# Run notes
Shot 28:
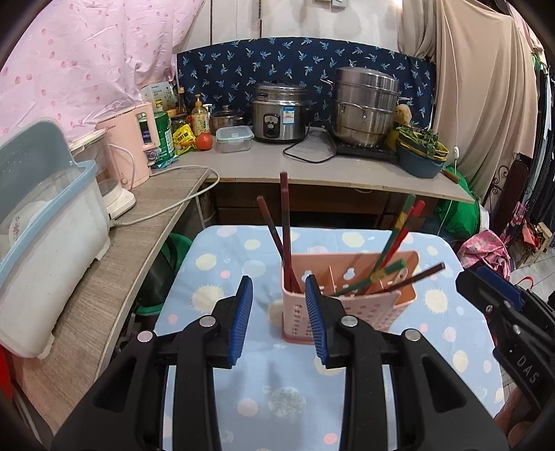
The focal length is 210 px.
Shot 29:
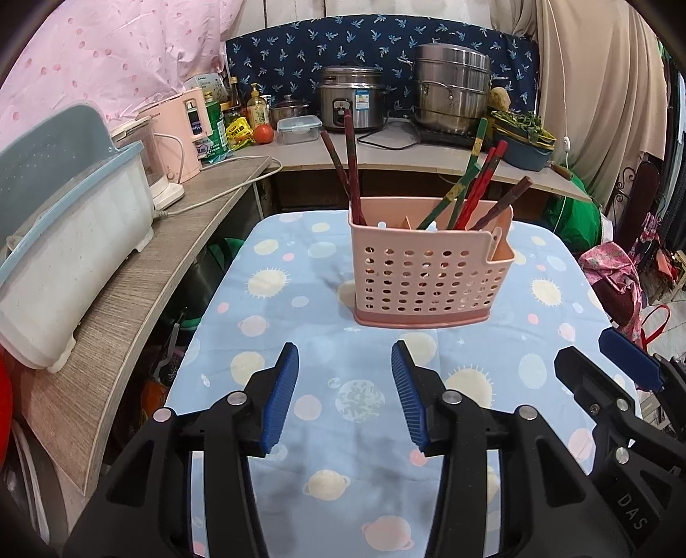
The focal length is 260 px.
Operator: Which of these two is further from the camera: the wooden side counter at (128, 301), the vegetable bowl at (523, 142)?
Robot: The vegetable bowl.
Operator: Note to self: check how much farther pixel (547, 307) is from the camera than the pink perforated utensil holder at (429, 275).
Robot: 5.7 centimetres.
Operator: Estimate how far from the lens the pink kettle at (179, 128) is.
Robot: 50.7 centimetres.
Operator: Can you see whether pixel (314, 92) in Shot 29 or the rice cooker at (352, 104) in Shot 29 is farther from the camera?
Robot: Pixel (314, 92) in Shot 29.
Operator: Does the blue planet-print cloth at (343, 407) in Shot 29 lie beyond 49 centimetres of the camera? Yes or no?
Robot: No.
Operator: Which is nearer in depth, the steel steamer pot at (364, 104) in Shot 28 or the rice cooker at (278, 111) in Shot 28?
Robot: The steel steamer pot.
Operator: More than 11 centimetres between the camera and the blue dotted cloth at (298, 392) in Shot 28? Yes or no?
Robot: Yes.
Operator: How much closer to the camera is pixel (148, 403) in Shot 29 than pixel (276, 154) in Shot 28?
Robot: 45.3 centimetres.
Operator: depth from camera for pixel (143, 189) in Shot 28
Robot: 54.3 centimetres.
